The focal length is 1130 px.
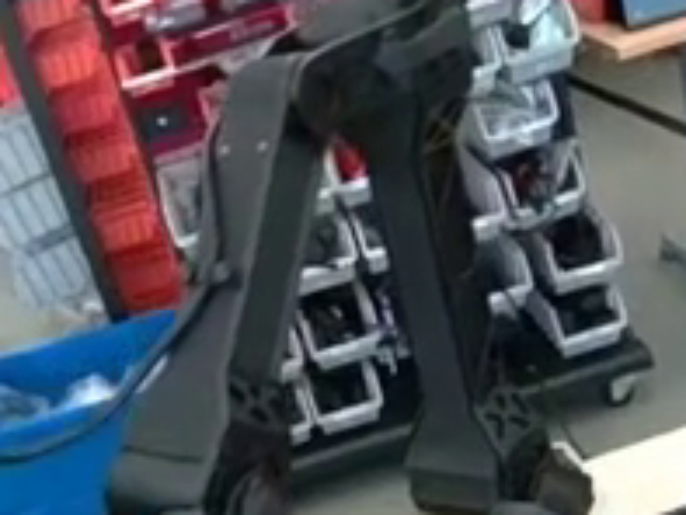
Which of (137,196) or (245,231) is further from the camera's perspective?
(137,196)

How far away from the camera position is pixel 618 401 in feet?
8.062

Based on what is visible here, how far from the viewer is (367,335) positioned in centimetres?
231.3

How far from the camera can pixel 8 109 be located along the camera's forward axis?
2.693m

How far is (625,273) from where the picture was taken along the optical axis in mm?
3037

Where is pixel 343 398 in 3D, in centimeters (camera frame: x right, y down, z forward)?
(-0.6, 30.0, 235.5)

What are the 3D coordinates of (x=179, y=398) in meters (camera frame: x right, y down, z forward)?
(-0.072, 0.062, 0.481)

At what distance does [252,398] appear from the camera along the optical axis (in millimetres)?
477

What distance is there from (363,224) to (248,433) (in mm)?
1811

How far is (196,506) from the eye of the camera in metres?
0.453

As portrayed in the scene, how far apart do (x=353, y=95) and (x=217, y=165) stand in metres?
0.073

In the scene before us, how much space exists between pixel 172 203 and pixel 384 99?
5.899 feet

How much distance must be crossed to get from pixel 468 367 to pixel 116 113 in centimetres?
204.3

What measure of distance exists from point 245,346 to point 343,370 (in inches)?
73.36

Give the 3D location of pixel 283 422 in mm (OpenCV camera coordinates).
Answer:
(-27, 73, 486)

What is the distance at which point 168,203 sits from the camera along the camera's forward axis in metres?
2.318

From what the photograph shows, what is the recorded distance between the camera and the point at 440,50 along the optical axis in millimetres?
560

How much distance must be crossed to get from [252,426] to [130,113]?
6.515ft

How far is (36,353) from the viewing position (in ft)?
8.437
